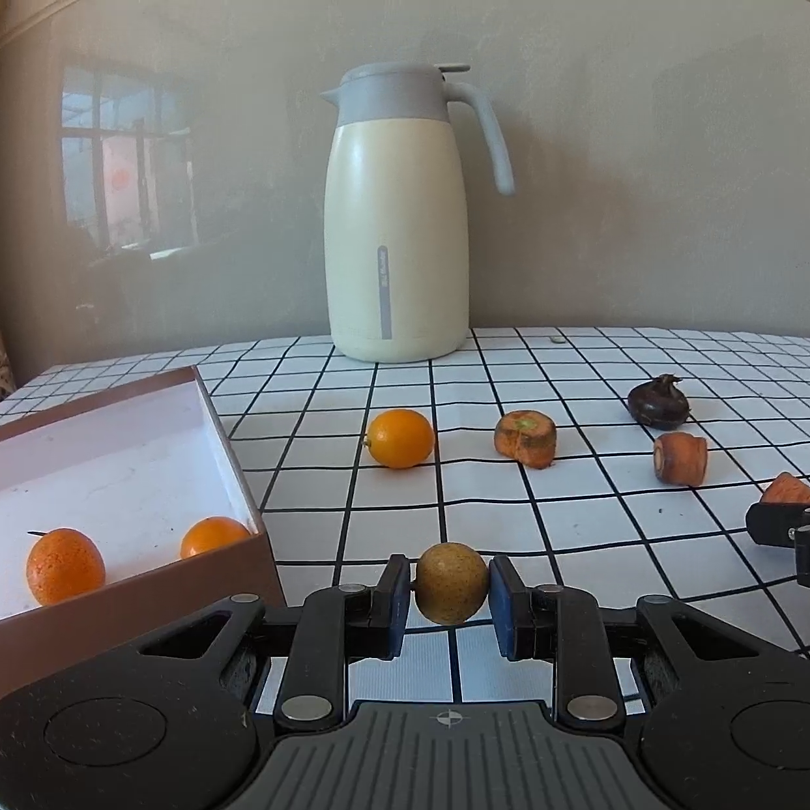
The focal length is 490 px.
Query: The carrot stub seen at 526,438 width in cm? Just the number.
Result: 3.7
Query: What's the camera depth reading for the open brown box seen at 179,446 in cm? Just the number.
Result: 29.9
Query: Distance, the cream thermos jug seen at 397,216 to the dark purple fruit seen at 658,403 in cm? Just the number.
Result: 25.2
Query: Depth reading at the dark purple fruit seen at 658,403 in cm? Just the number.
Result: 30.9
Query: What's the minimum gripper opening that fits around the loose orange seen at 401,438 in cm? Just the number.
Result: 3.9
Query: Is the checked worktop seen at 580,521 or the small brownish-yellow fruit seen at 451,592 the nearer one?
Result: small brownish-yellow fruit
